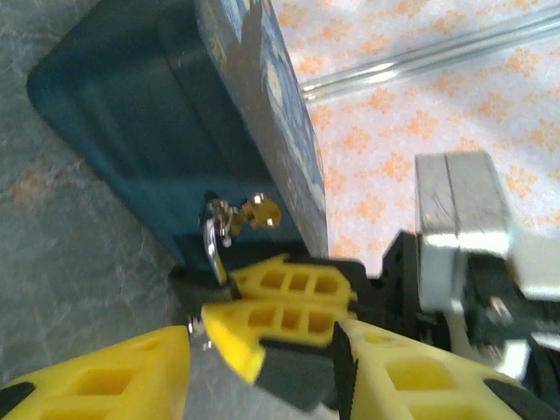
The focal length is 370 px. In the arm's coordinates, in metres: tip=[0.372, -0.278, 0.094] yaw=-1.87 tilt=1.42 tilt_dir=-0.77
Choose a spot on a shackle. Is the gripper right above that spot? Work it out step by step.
Shackle: at (213, 246)
Spot straight below the gripper: (30, 364)
Error right in the picture ≈ 0.025 m
Error up in the picture ≈ 0.048 m
Picture right, in the arm's axes = (cos(yaw), sin(yaw)) = (cos(-1.87), sin(-1.87)) = (-0.295, -0.956)
Picture up, in the arm's axes = (-sin(yaw), cos(yaw)) = (0.956, -0.295)
Move = error right * picture right + error up * picture up = 0.025 * (-0.295, -0.956) + 0.048 * (0.956, -0.295) = (0.039, -0.038) m
Target = tip + move = (0.372, -0.278) + (0.039, -0.038) = (0.411, -0.316) m
Length of the move = sqrt(0.039^2 + (-0.038)^2) = 0.054 m
Lined up (within 0.02 m)? 0.054 >= 0.02, so no
